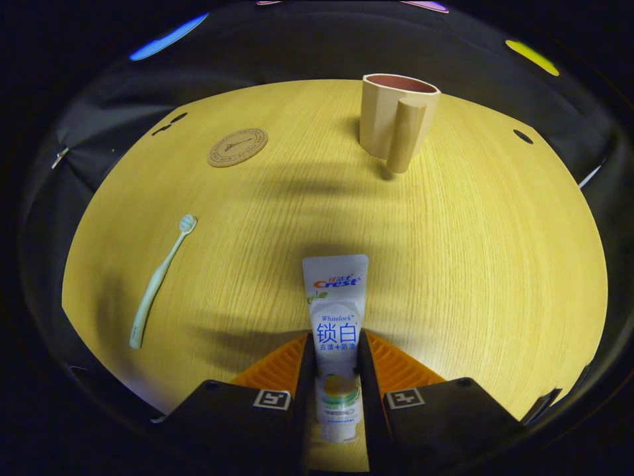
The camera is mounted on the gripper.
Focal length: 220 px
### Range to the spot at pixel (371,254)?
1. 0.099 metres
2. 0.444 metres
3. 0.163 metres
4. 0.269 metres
3

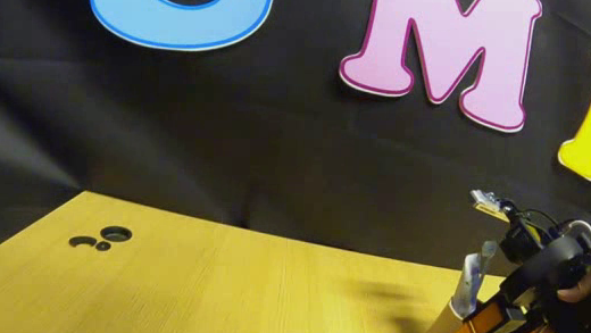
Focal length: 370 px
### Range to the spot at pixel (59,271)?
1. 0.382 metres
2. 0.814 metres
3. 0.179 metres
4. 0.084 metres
1

